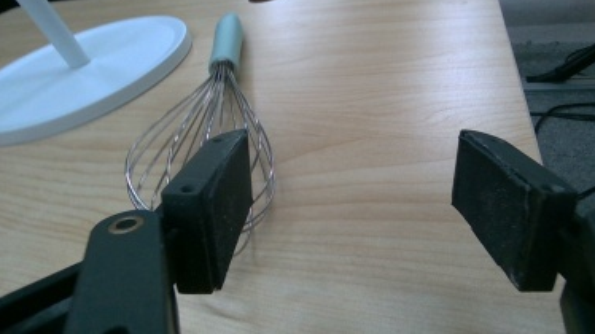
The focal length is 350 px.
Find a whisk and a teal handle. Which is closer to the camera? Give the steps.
Whisk: pixel (174, 139), depth ≈ 22.5 cm
Teal handle: pixel (228, 43), depth ≈ 27.3 cm
Depths: 22.5 < 27.3
Closer: whisk
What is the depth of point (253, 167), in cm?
19.4
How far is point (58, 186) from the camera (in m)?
0.212
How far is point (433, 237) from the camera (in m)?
0.142
